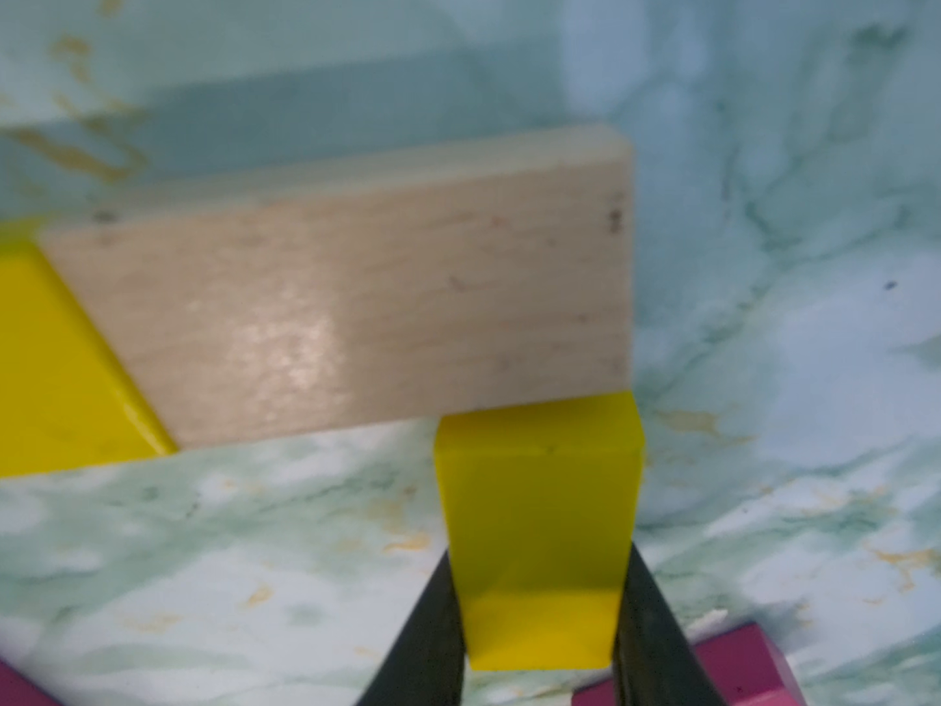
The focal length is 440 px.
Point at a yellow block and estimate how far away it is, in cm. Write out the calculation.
Position in the image: (540, 511)
Edge pixels: (450, 552), (634, 527)
Apparent span = sqrt((634 - 450)^2 + (552 - 527)^2) = 186 px
Physical span ≈ 3.0 cm
Depth = focal length * physical span / apparent span = 440 * 3.0 / 186 = 7.1 cm
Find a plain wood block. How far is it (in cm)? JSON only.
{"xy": [346, 302], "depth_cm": 5.0}
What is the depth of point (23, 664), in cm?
10.4
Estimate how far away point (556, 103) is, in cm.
5.4
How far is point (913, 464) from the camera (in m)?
0.093
